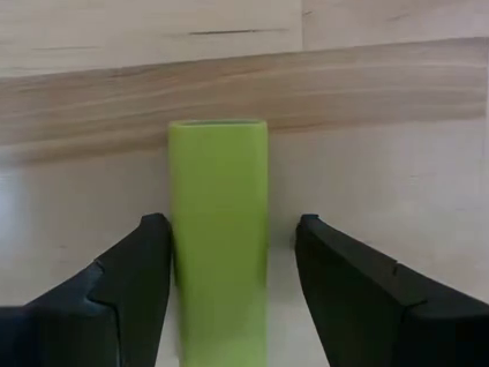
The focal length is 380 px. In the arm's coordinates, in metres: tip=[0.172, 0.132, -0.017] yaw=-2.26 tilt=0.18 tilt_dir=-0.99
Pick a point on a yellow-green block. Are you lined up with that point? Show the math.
Yellow-green block: at (219, 244)
Spot straight below the gripper: (235, 230)
Offset right in the picture ≈ -0.006 m
Offset up in the picture ≈ 0.003 m
Picture right, in the arm's axes = (cos(yaw), sin(yaw)) = (cos(-2.26), sin(-2.26)) = (-0.636, -0.772)
Picture up, in the arm's axes = (-sin(yaw), cos(yaw)) = (0.772, -0.636)
Move = offset right × picture right + offset up × picture up = -0.006 × (-0.636, -0.772) + 0.003 × (0.772, -0.636) = (0.006, 0.003) m
Target = tip + move = (0.172, 0.132) + (0.006, 0.003) = (0.178, 0.135) m
Distance to move = √(0.006² + 0.003²) = 0.007 m
Lined up (within 0.02 m)? 0.007 < 0.02, so yes
